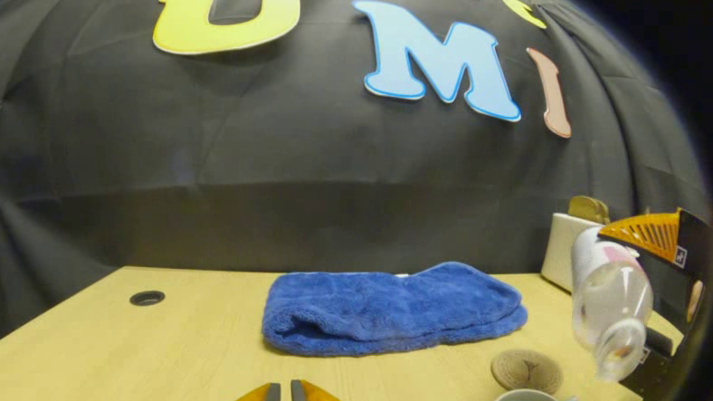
[request] The spot at (x=317, y=147) is how far from the camera? Roughly is fine. Use a full sentence.
[reply] The image puts the spot at (x=317, y=147) at a depth of 52 cm.
[request] Find the distance between the spot at (x=435, y=85) and the camera. Roughly is fine. Use a full sentence.
[reply] In this image, the depth of the spot at (x=435, y=85) is roughly 57 cm.
[request] Along the viewing direction, how far away is the spot at (x=81, y=356)? Roughly is fine. Use a full sentence.
[reply] The spot at (x=81, y=356) is at a depth of 15 cm.
[request] What's the distance to the spot at (x=432, y=158) from the camera position? Roughly is fine. Use a full sentence.
[reply] The spot at (x=432, y=158) appears at a camera distance of 57 cm.
[request] At what distance from the camera does the spot at (x=500, y=230) appear? Roughly is fine. Use a full sentence.
[reply] The spot at (x=500, y=230) is at a depth of 62 cm.
[request] For this image, determine the depth of the spot at (x=333, y=243). Roughly is fine. Use a full sentence.
[reply] The depth of the spot at (x=333, y=243) is 54 cm.
